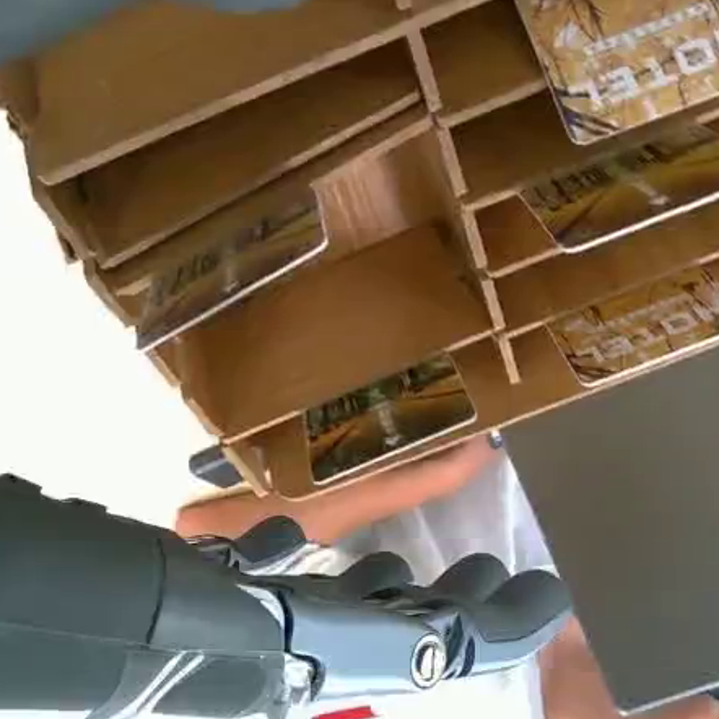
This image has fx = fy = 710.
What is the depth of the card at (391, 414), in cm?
22.1
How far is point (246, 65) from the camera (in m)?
0.171
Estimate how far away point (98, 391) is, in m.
0.414
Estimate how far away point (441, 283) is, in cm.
24.0
